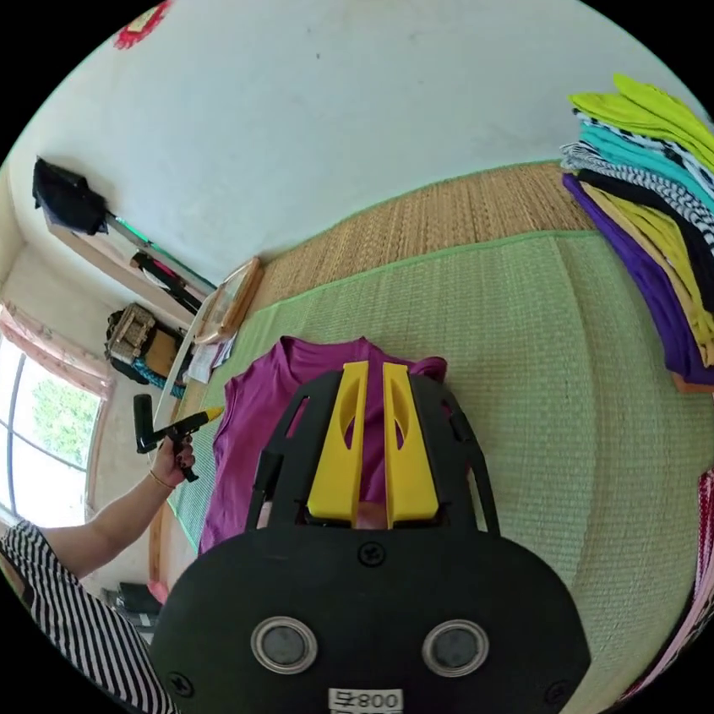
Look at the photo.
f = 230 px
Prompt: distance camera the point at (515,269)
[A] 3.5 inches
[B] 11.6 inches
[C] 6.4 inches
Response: [B]

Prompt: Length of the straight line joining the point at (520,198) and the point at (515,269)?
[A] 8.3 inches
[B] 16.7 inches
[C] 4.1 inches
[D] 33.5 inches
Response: [A]

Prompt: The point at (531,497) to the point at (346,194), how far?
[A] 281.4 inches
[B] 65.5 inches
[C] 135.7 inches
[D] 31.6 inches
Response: [D]

